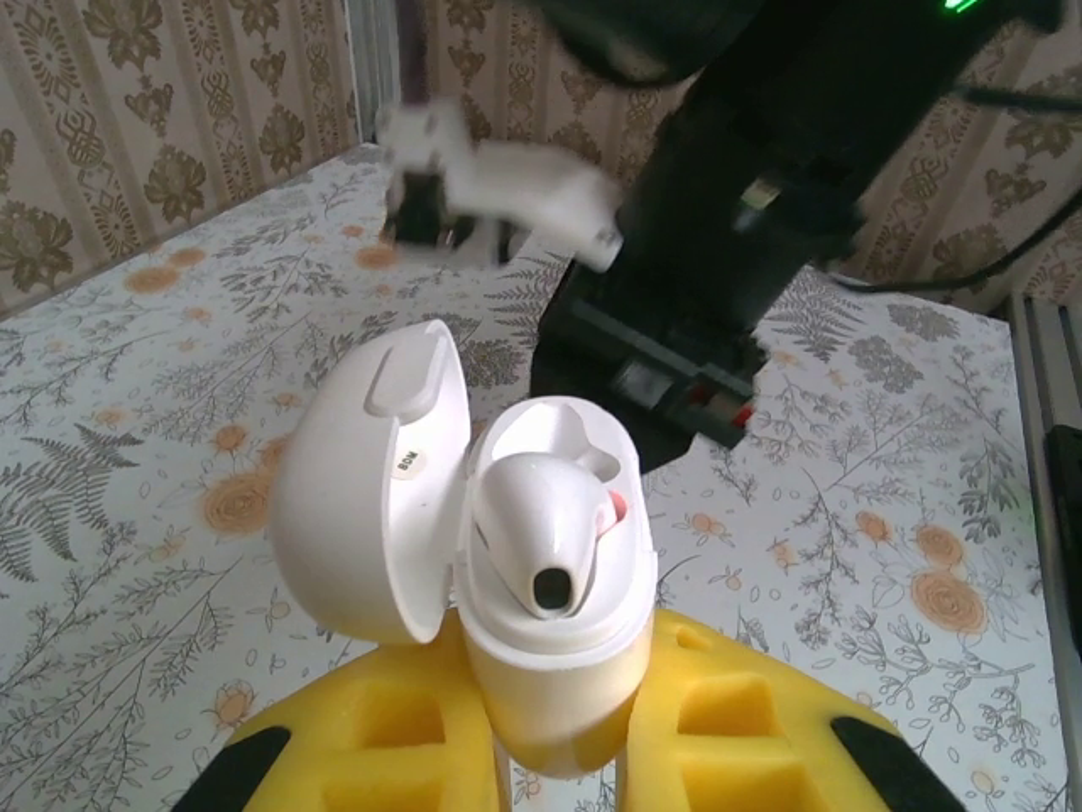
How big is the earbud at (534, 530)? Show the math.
Actual size ≈ 1.4 cm
Edges: (510, 587), (566, 459)
Size in pixels = √((566 - 510)² + (587 - 459)²) = 140 px
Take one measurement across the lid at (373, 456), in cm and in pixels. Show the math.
Actual size ≈ 3.2 cm
Edges: (345, 633), (394, 333)
Size in pixels = √((394 - 345)² + (633 - 333)²) = 304 px
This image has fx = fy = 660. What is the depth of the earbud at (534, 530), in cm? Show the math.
Depth = focal length · actual size / size in pixels = 660 · 1.4 / 140 = 6.6 cm
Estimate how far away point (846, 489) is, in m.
0.420
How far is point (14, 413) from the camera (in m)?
0.412
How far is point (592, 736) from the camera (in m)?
0.068
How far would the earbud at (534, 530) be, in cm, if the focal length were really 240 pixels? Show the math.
Depth = focal length · actual size / size in pixels = 240 · 1.4 / 140 = 2.4 cm
